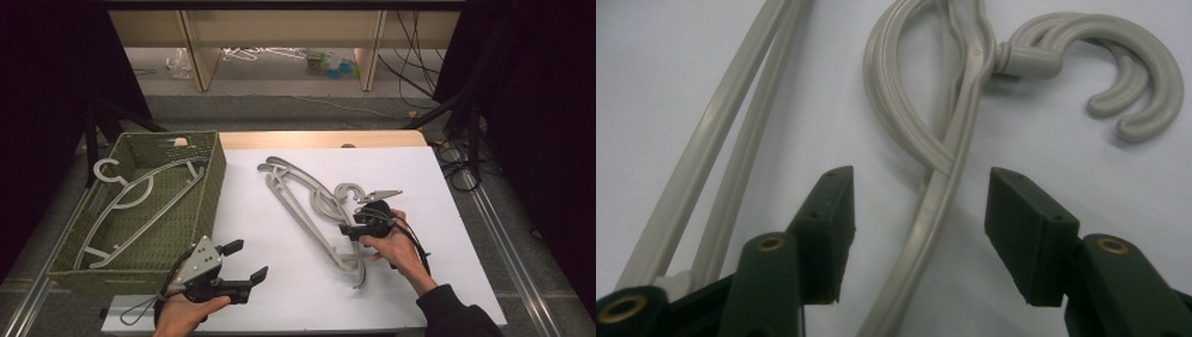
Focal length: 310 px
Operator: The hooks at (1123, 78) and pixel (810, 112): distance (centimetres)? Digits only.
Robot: 15.1
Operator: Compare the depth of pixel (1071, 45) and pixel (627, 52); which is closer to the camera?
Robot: pixel (1071, 45)
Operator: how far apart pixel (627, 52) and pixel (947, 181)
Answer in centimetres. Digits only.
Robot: 22.4
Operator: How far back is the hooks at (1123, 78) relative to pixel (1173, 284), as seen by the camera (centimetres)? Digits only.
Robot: 3.5
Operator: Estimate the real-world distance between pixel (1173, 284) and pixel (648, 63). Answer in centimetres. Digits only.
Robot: 28.5
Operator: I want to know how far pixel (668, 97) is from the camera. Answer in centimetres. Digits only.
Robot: 17.6
